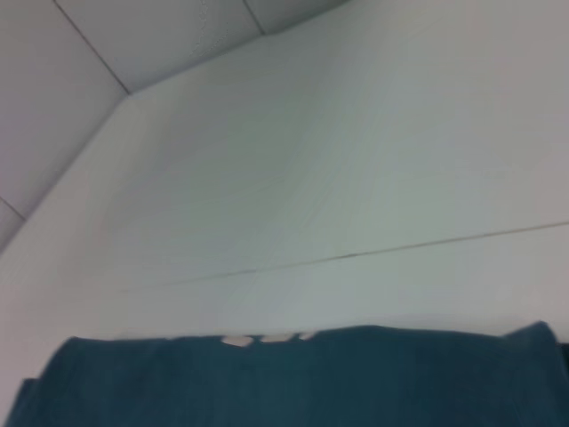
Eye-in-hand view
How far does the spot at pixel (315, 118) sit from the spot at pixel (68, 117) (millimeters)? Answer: 658 millimeters
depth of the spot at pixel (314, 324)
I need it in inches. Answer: 16.5 inches
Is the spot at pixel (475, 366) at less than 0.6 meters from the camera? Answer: Yes
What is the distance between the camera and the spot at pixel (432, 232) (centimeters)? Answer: 42.1 centimeters
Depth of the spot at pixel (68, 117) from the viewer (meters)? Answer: 1.104 meters
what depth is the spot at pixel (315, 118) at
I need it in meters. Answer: 0.663 meters
